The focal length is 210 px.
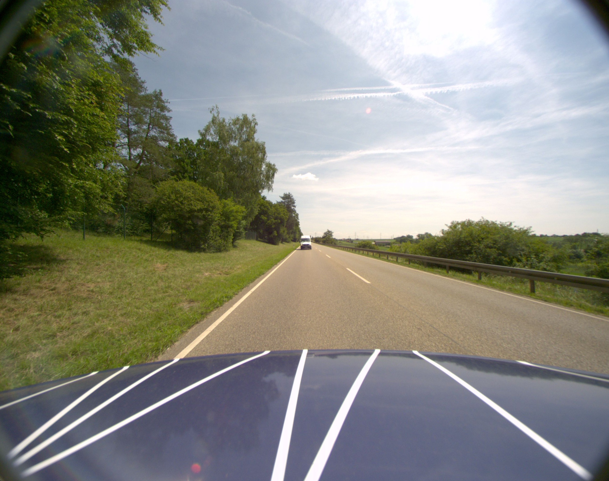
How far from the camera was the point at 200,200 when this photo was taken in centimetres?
1692

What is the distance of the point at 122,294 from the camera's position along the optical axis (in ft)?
22.1

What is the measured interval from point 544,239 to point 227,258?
21658 mm

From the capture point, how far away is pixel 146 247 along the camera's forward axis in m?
14.0

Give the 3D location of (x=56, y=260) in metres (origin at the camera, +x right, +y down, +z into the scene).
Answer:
(-9.73, 0.70, 8.33)

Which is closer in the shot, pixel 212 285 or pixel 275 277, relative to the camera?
pixel 212 285

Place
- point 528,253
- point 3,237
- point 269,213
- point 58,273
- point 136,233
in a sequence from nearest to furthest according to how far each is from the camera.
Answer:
1. point 3,237
2. point 58,273
3. point 528,253
4. point 136,233
5. point 269,213

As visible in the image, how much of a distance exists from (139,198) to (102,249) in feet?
43.8

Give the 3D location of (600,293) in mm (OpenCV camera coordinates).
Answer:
(6987, 1195, 5064)

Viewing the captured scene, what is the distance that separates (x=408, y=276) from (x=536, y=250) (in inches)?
315

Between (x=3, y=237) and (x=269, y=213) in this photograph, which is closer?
(x=3, y=237)

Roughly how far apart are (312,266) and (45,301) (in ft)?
35.7

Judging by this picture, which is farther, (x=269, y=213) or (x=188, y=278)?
(x=269, y=213)

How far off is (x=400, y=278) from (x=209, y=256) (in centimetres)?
1457

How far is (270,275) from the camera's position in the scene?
1062 centimetres

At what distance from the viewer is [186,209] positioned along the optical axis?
15741 mm

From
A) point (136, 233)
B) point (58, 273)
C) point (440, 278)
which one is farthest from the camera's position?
point (136, 233)

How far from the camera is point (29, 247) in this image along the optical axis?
8816 mm

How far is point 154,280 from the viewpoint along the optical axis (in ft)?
28.8

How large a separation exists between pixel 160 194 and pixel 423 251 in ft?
71.6

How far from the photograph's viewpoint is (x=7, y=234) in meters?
4.87

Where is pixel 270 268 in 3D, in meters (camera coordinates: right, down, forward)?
(-2.10, 1.51, 12.80)

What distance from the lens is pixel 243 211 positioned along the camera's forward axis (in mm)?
22958
